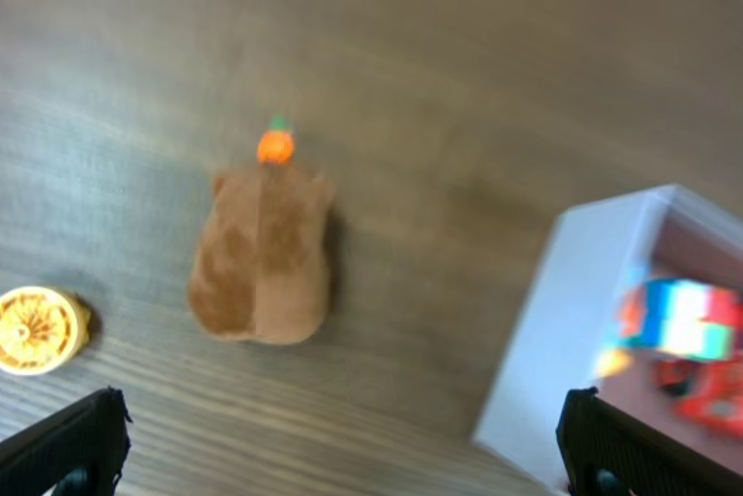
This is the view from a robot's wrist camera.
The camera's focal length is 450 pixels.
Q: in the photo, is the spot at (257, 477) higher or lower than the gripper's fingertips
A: In the photo, the spot at (257, 477) appears lower than the gripper's fingertips.
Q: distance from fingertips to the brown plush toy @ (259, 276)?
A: Estimated at 135 millimetres.
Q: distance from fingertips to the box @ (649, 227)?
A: Estimated at 256 millimetres.
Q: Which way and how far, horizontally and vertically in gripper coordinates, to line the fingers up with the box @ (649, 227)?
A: Move the gripper 182 millimetres right and 33 millimetres down.
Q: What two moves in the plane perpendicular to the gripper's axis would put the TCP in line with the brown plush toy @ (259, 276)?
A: Move 42 millimetres left and 36 millimetres down.
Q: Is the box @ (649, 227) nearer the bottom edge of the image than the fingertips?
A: No.
